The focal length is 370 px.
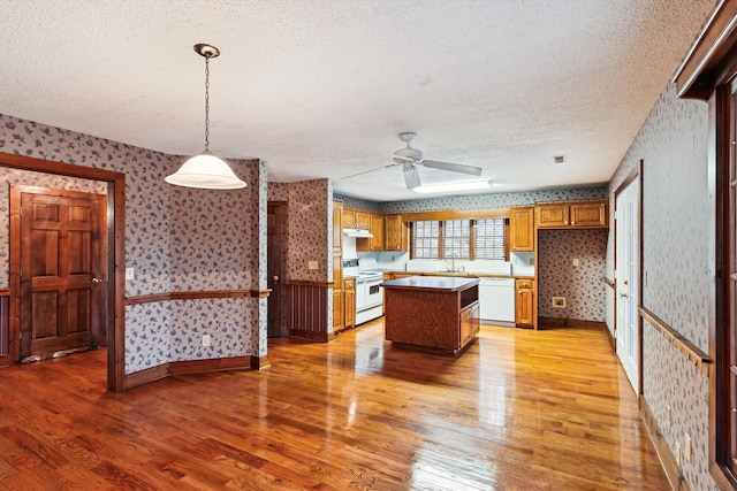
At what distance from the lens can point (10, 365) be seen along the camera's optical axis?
4258mm

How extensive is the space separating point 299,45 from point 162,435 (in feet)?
9.23

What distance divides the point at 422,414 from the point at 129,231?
3254mm

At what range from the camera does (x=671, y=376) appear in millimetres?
2199

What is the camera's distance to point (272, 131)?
3.21m

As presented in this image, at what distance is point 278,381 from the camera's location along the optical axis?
378cm

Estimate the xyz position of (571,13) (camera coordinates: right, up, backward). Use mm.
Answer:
(873, 999, -1569)

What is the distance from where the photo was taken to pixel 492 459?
2.37m

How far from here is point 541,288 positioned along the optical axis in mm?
6547

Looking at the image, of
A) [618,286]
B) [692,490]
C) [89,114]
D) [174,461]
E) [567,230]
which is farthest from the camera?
[567,230]

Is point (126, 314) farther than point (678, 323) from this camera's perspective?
Yes

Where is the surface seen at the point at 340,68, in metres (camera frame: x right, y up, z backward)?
(-0.16, 1.01, -2.08)

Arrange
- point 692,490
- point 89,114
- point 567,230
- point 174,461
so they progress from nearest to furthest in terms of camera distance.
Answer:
point 692,490
point 174,461
point 89,114
point 567,230

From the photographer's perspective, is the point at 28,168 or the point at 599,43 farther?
the point at 28,168

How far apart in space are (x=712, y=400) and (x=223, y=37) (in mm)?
2694

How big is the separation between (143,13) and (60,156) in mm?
2273

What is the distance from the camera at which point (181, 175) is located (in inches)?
79.7

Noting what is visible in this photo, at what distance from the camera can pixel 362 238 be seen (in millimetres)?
7258

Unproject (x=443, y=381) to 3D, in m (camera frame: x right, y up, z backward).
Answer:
(0.78, -1.40, -3.76)

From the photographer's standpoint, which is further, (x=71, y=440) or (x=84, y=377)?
(x=84, y=377)

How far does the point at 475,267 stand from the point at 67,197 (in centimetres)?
649

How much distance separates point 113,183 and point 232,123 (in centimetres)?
150

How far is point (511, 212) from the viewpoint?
21.0 feet
